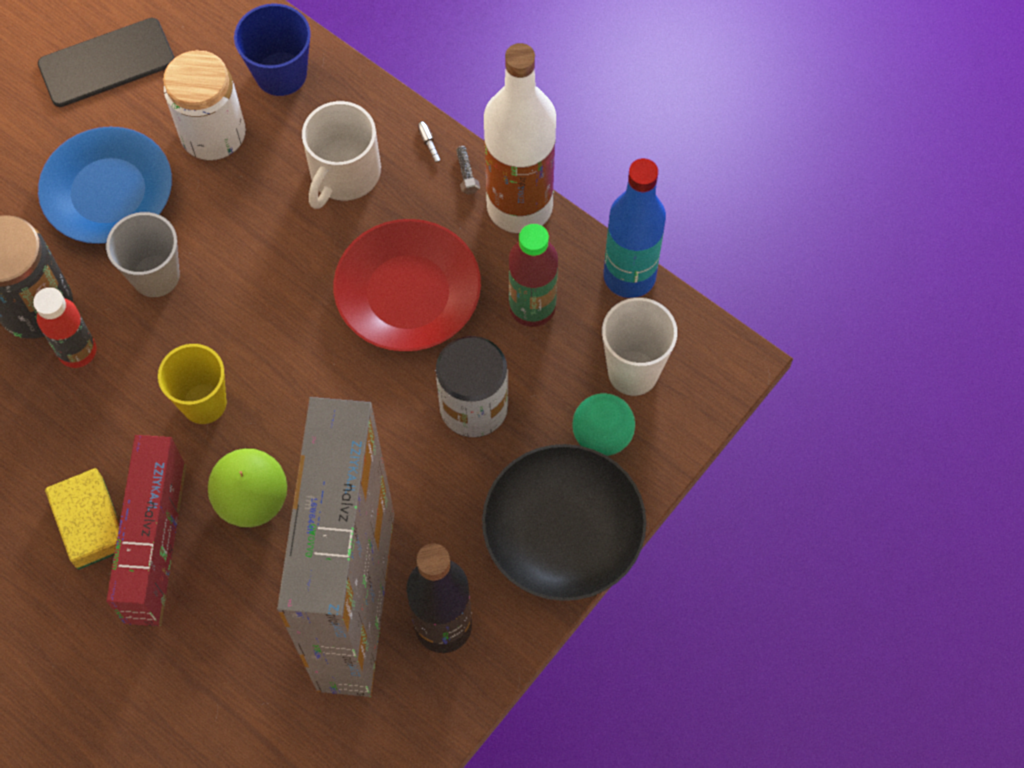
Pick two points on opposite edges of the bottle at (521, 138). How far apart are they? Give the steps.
Actual size: about 7.3 cm
Opposite edges: (484, 138), (554, 138)
Size in the image = 554 - 484 = 70 px
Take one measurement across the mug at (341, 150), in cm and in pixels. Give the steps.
Actual size: about 10.9 cm
Opposite edges: (336, 102), (346, 199)
Size in the image = sqrt((346 - 336)^2 + (199 - 102)^2) = 98 px
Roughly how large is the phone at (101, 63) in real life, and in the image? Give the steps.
Actual size: about 15.1 cm
Opposite edges: (45, 84), (166, 40)
Size in the image = sqrt((166 - 45)^2 + (84 - 40)^2) = 129 px
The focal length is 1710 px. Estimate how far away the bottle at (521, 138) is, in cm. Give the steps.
Distance from the camera = focal length * actual size / size in the image = 1710 * 7.3 / 70 = 178.3 cm
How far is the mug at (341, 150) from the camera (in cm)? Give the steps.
Distance from the camera = focal length * actual size / size in the image = 1710 * 10.9 / 98 = 190.2 cm
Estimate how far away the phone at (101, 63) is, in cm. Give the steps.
Distance from the camera = focal length * actual size / size in the image = 1710 * 15.1 / 129 = 200.2 cm
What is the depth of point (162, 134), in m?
2.002
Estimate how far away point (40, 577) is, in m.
1.792
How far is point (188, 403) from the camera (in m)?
1.780
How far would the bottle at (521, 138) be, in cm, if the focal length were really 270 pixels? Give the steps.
Distance from the camera = focal length * actual size / size in the image = 270 * 7.3 / 70 = 28.2 cm
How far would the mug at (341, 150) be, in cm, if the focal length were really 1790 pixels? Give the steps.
Distance from the camera = focal length * actual size / size in the image = 1790 * 10.9 / 98 = 199.1 cm
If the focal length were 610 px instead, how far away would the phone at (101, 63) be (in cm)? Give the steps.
Distance from the camera = focal length * actual size / size in the image = 610 * 15.1 / 129 = 71.4 cm
